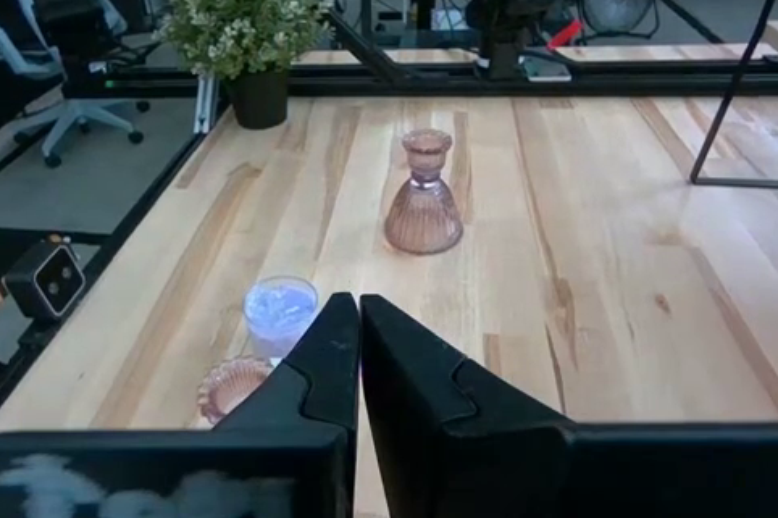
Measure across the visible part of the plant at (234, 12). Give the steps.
True size ≈ 16.5 cm
Edge pixels: (171, 12), (325, 12)
Size in pixels = 325 - 171 = 154 px
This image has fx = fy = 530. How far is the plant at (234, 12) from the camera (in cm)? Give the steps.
Depth = focal length · true size / size in pixels = 530 · 16.5 / 154 = 56.8 cm
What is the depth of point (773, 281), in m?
0.387
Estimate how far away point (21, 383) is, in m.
0.367
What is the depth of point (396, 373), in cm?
7.8
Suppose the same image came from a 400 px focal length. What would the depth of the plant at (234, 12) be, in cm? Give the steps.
Depth = focal length · true size / size in pixels = 400 · 16.5 / 154 = 42.9 cm
